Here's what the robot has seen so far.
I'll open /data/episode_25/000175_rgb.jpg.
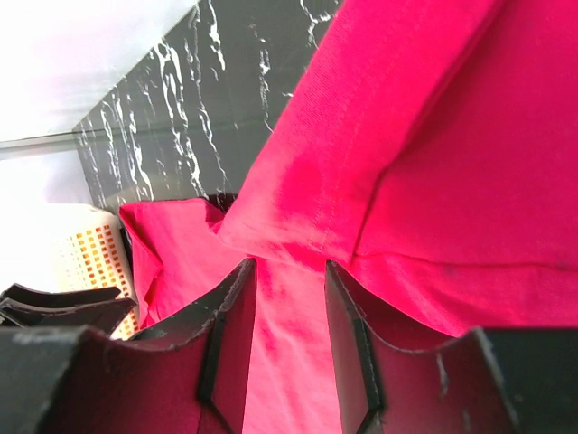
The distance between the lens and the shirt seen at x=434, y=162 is 125 mm.
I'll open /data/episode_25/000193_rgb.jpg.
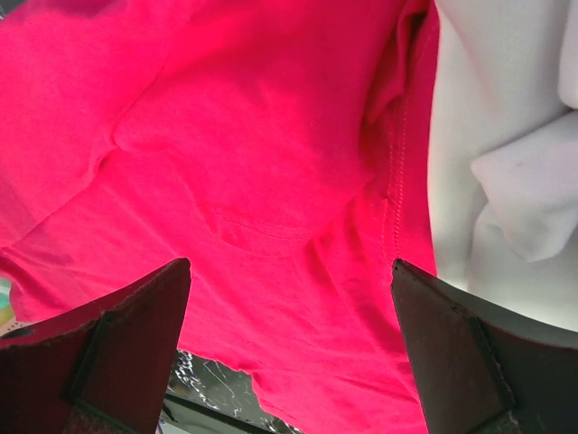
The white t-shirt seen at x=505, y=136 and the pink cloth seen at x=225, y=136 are 124 mm apart.
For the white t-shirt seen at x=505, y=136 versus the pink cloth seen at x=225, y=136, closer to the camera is the white t-shirt.
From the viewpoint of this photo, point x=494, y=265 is 127 mm away.
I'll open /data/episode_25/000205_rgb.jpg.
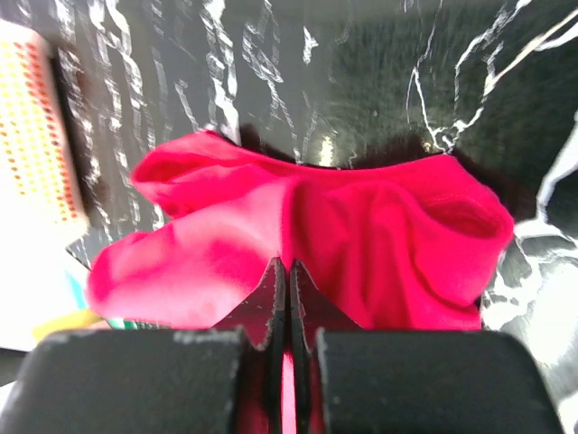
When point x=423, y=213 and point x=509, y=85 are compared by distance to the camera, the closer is point x=509, y=85.
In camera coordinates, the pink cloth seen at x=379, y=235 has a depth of 173 mm.
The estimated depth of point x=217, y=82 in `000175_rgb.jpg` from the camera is 228 mm.
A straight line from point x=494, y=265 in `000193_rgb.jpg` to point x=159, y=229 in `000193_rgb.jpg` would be 236 mm long.
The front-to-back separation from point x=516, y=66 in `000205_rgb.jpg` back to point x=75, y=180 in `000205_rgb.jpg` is 366 mm.
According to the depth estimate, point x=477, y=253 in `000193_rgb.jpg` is 129 mm from the camera.
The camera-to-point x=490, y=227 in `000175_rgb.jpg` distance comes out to 118 mm.
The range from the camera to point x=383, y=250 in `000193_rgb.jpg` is 186 mm.
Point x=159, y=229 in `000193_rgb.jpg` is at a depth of 281 mm.
